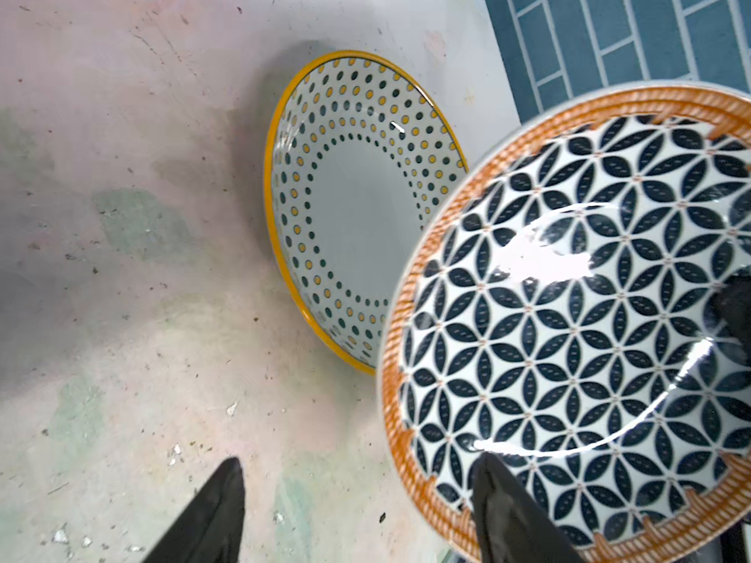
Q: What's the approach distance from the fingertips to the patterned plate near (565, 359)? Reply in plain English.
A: About 9.1cm, forward only.
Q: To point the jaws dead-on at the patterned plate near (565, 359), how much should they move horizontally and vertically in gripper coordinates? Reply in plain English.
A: It's 10.5cm right and 5.6cm down.
